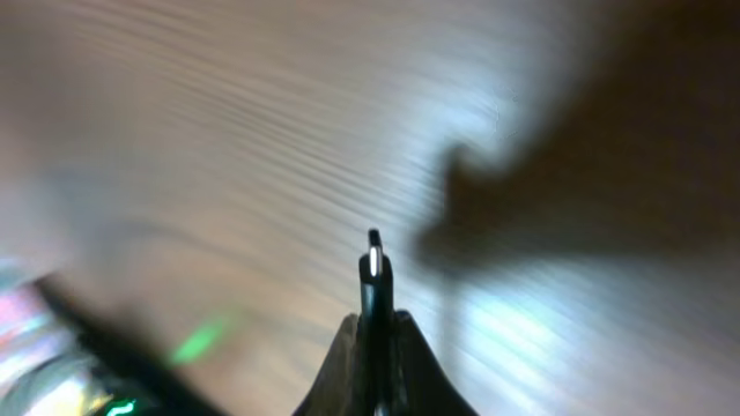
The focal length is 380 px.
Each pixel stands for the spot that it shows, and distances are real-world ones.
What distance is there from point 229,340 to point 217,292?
0.127ft

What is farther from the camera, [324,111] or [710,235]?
[324,111]

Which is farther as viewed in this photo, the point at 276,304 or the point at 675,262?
the point at 276,304

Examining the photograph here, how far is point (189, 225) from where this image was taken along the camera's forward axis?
0.536ft

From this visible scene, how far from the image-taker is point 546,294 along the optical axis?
88 mm

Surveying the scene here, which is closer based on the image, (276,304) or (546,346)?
(546,346)

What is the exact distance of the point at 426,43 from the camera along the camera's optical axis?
0.074 metres

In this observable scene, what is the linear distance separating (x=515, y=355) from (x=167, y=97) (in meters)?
0.135

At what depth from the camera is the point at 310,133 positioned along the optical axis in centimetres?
10.1

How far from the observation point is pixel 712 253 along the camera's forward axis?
66 millimetres

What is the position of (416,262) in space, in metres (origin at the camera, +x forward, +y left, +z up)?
(0.104, -0.014, -0.016)

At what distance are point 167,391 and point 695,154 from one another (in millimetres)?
379

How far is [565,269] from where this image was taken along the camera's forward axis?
0.082 m

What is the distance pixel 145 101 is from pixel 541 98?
13.0 cm

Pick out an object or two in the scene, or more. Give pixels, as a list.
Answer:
- charger [372,277]

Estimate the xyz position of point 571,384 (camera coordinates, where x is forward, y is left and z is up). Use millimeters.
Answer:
(98, -54, -47)

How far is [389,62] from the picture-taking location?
80 millimetres

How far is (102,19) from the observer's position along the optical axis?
4.81 inches
